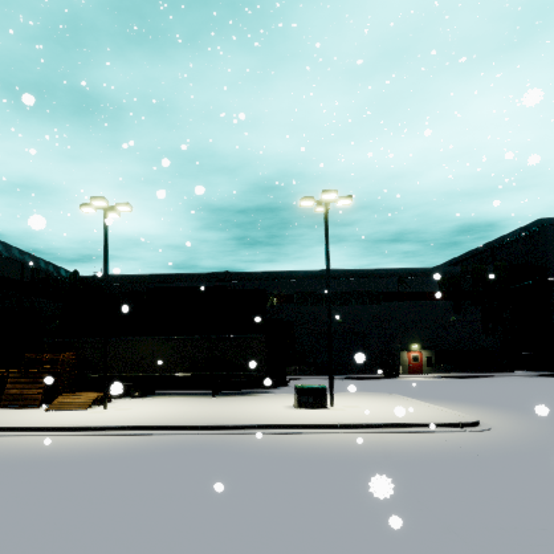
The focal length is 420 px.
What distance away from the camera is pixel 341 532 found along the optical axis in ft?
21.3

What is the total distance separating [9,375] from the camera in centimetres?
1975

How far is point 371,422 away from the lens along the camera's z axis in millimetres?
15159

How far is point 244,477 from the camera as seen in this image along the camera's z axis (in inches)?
365

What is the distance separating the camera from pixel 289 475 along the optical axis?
951cm

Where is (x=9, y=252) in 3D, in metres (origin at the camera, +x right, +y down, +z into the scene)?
(-20.08, -1.67, 30.17)

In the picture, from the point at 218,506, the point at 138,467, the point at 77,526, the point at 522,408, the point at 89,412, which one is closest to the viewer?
the point at 77,526

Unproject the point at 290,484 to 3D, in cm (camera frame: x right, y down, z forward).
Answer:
(27, 457, 886)

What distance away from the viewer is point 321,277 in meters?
44.7

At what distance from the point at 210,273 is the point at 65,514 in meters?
37.6

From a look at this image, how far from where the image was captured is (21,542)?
18.9 feet

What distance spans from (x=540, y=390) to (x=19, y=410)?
104 feet

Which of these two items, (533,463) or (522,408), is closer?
(533,463)

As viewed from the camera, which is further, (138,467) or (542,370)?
(542,370)

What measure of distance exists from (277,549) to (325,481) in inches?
136

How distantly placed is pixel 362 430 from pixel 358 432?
0.28 m

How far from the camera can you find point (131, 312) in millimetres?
34745

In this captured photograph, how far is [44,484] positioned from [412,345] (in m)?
40.3

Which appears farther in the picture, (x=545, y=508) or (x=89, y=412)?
(x=89, y=412)

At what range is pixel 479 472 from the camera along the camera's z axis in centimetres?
998

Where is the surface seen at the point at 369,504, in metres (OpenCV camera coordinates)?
(1.70, 4.32, 7.75)

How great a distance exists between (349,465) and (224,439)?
4740mm

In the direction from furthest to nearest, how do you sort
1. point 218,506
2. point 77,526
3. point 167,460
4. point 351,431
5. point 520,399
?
1. point 520,399
2. point 351,431
3. point 167,460
4. point 218,506
5. point 77,526
